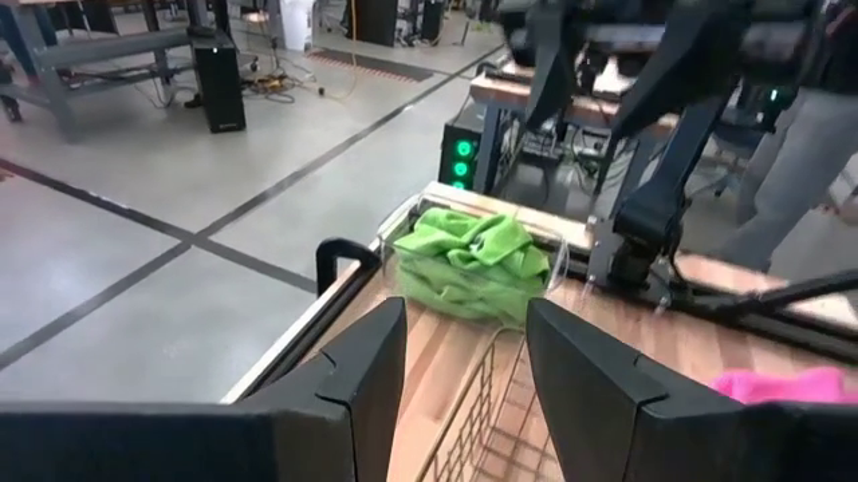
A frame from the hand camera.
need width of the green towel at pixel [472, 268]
13.7 cm
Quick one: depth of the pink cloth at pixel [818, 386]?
52.0 cm
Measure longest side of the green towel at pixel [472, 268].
20.4 cm
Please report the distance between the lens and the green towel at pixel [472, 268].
55.6 cm
